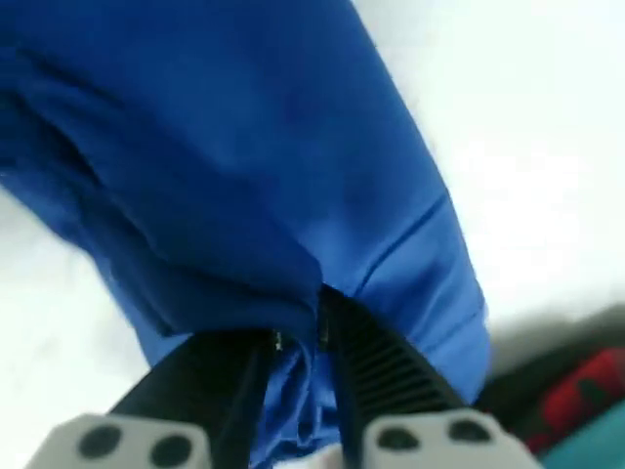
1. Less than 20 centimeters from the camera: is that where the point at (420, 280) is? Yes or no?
Yes.
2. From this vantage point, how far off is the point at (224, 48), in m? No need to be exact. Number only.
0.12
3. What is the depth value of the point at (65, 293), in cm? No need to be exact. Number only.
14
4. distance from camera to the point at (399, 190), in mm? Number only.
138
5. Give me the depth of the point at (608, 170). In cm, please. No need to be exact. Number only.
16
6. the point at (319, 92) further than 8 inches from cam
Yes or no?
No.
